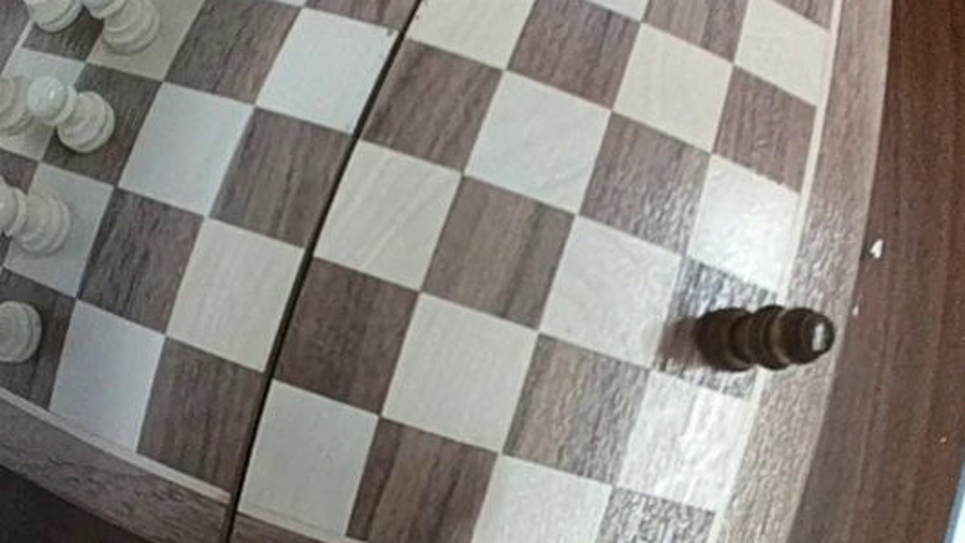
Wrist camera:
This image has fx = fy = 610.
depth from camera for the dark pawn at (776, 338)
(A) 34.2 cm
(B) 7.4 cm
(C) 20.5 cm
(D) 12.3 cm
D
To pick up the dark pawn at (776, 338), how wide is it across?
1.3 cm.
